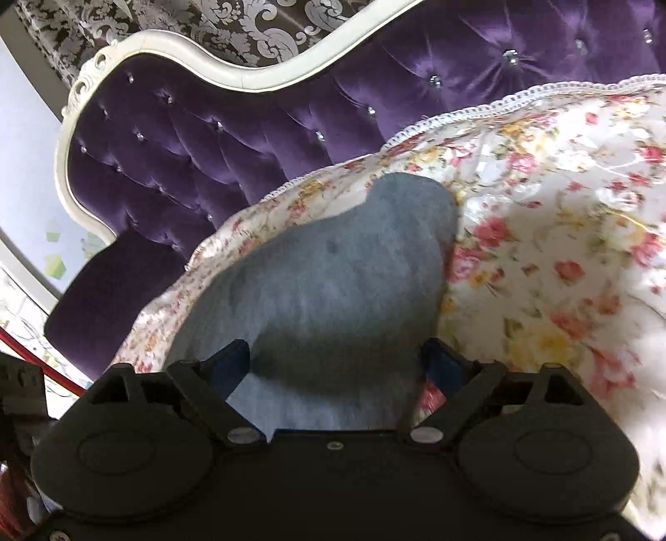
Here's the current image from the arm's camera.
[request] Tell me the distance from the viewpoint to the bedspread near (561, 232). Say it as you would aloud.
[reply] thirteen centimetres
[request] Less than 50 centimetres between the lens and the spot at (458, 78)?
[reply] yes
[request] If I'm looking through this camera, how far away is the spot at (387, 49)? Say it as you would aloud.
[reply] twenty-nine centimetres
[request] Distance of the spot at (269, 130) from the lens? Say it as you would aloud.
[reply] forty-three centimetres
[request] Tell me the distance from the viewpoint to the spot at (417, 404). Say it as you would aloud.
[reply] twelve centimetres
